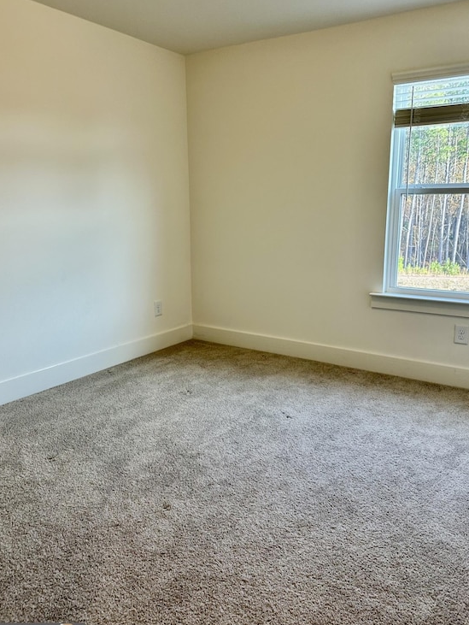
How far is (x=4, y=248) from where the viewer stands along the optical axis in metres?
2.81

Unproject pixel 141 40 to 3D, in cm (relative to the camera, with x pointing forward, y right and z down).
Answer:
(342, -70, -204)

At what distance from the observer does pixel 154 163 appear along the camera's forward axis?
370cm

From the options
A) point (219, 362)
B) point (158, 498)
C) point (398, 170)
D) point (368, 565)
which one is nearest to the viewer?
point (368, 565)

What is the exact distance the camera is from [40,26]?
2.80 m

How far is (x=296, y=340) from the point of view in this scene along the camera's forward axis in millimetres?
3726

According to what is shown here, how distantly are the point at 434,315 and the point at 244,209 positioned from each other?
1.68 m

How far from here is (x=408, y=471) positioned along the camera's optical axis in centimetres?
216

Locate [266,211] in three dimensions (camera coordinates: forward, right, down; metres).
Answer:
(3.65, 0.26, -0.81)

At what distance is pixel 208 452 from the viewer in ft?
7.68

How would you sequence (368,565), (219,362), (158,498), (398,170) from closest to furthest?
1. (368,565)
2. (158,498)
3. (398,170)
4. (219,362)

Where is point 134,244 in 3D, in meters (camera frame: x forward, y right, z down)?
(3.64, -0.78, -0.54)

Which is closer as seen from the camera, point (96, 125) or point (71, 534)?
point (71, 534)

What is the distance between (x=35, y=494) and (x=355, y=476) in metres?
1.40

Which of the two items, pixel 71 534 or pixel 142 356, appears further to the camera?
pixel 142 356

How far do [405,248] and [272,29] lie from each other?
1789mm

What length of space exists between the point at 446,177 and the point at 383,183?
401mm

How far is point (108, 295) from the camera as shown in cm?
349

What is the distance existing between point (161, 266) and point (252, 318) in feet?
2.90

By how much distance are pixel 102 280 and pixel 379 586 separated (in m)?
2.65

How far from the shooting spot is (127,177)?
3502 millimetres

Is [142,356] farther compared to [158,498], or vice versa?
[142,356]

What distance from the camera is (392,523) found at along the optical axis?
1.80 meters
